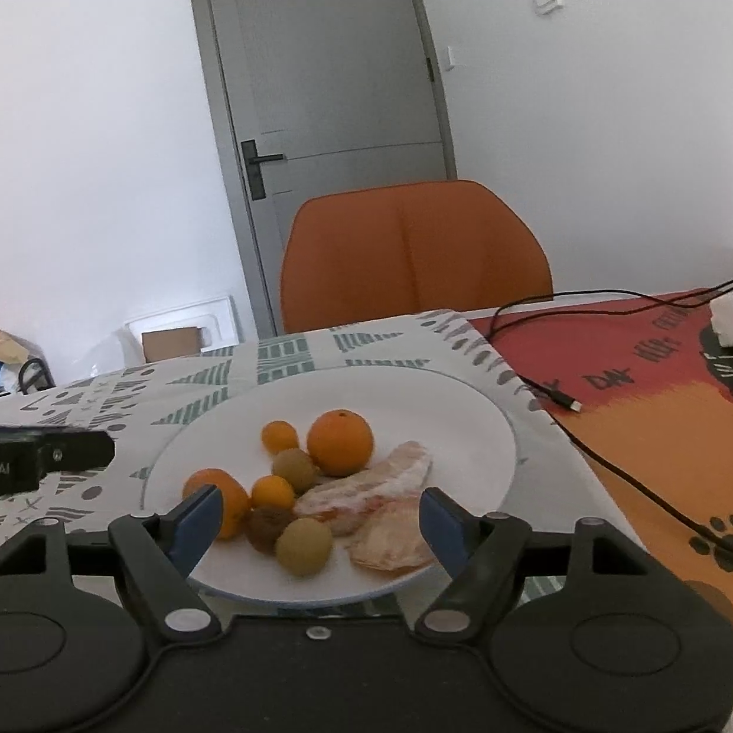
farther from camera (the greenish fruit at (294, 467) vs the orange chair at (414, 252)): The orange chair.
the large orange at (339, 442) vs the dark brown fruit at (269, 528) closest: The dark brown fruit.
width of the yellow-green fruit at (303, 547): 25 mm.
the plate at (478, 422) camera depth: 243 mm.
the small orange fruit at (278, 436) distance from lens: 289 mm.
